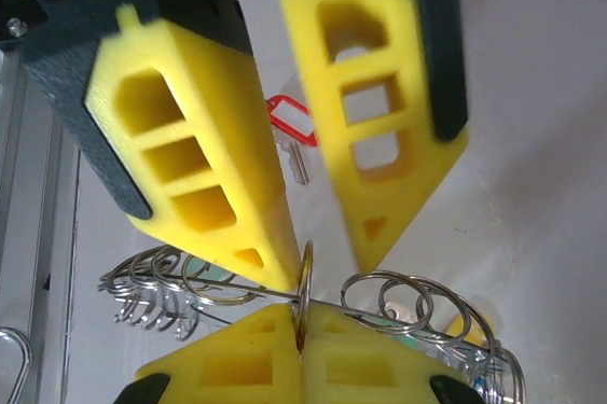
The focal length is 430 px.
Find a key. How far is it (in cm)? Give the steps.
Location: (298, 165)
Edges: (281, 130), (307, 183)
Span in pixels = sqrt((307 - 281)**2 + (183 - 130)**2) = 59 px
True span ~ 4.0 cm
Depth = focal length * true span / span in pixels = 430 * 4.0 / 59 = 29.2 cm
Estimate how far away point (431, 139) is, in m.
0.074
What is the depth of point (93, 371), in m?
0.222
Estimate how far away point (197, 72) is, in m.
0.074
